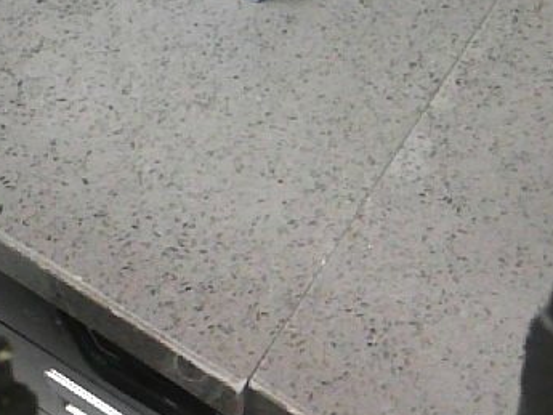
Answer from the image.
[request] Next: depth of the point at 32,20 minus depth of the point at 395,302. Give it in inches.
[reply] 2.4 inches.
[request] So is the point at 417,257 further from the camera than 30 inches, would you say?
[reply] No.
[request] is the point at 71,297 nearer to camera compared to the point at 113,26
[reply] Yes.
[request] What's the z-distance of the point at 228,252 from the camera? Give it in inches.
[reply] 12.4 inches.
[request] Tell me the distance from the viewpoint to the point at 204,199. Give it in inches.
[reply] 12.8 inches.
